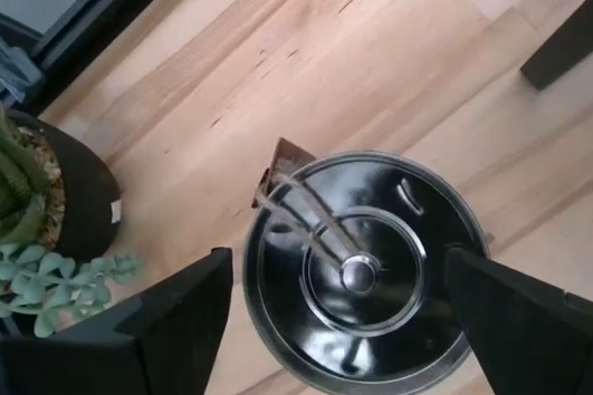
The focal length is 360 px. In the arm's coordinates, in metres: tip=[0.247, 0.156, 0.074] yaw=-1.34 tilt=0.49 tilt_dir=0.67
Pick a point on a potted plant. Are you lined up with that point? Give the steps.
Potted plant: pixel (34, 185)
Going straight down, the gripper lands at: (345, 266)
Gap right in the image ≈ -0.140 m
Gap up in the image ≈ 0.032 m
Image right, in the arm's axes = (cos(yaw), sin(yaw)) = (cos(-1.34), sin(-1.34)) = (0.229, -0.973)
Image up, in the arm's axes = (-sin(yaw), cos(yaw)) = (0.973, 0.229)
Move = gap right × image right + gap up × image up = -0.140 × (0.229, -0.973) + 0.032 × (0.973, 0.229) = (-0.001, 0.144) m
Target = tip + move = (0.247, 0.156) + (-0.001, 0.144) = (0.246, 0.300) m
Length of the move = √((-0.001)² + 0.144²) = 0.144 m
Lined up (within 0.02 m)? 0.144 ≥ 0.02, so no
